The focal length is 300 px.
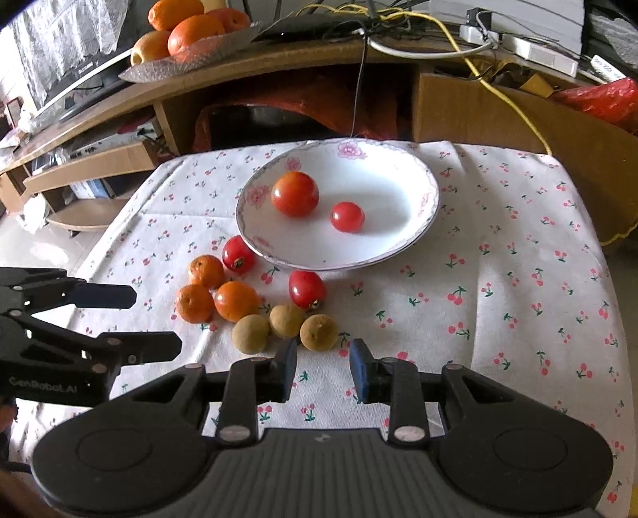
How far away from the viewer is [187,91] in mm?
360

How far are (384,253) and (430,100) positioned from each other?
237 mm

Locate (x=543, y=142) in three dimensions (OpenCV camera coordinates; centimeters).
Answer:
(28.0, -16.9, 26.6)

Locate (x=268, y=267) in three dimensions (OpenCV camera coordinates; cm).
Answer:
(-4.6, -0.8, 25.8)

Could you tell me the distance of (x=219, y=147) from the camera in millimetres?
472

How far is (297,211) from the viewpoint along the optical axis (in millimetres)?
260

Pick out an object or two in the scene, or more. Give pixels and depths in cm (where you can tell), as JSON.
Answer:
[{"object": "white flowered plate", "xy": [414, 187], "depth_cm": 26.5}, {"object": "small tomato", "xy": [347, 217], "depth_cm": 24.5}, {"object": "apple", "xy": [187, 29]}, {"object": "large tomato", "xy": [295, 194], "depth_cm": 25.3}]

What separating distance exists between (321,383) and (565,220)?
29.3 centimetres

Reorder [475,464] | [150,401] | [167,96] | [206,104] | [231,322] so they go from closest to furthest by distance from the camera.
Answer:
1. [475,464]
2. [150,401]
3. [231,322]
4. [167,96]
5. [206,104]

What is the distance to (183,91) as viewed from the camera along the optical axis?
0.360 m

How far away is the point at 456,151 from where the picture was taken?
31.1 centimetres

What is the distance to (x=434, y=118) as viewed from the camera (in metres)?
0.316

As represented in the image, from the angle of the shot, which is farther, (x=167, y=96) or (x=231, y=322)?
(x=167, y=96)

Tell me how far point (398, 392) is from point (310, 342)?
12.3 centimetres

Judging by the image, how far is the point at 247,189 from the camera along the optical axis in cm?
28.1

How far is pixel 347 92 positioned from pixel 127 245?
421mm

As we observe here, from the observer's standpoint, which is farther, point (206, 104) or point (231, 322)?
point (206, 104)

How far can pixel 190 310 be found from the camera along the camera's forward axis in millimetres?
220
